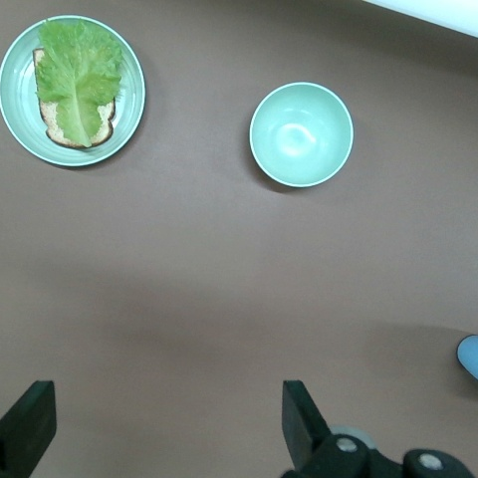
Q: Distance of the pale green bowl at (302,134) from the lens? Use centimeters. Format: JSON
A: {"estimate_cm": 53.5}
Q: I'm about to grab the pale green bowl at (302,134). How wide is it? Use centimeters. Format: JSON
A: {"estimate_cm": 13.6}
